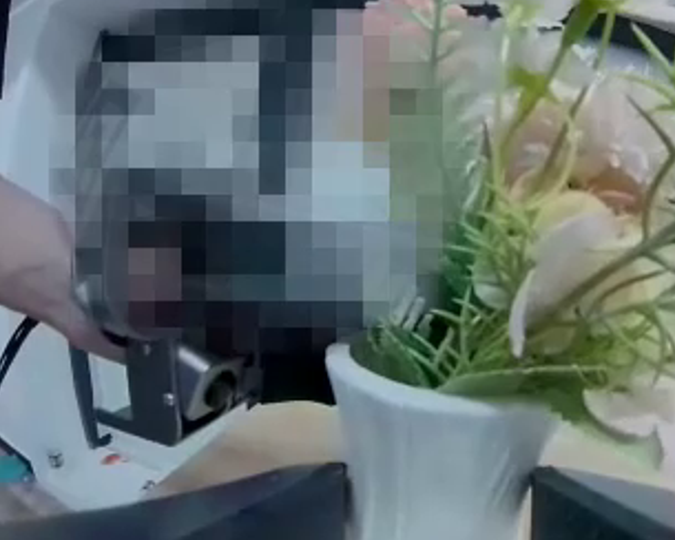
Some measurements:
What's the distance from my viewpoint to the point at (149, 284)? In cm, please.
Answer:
about 13.1cm
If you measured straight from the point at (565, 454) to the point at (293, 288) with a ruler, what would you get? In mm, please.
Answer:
about 497mm
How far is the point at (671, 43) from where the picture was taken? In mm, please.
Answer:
about 584mm
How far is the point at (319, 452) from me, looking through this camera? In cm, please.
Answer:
about 41.6cm
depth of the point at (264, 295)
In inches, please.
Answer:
about 4.3in
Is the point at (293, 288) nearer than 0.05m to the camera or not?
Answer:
no
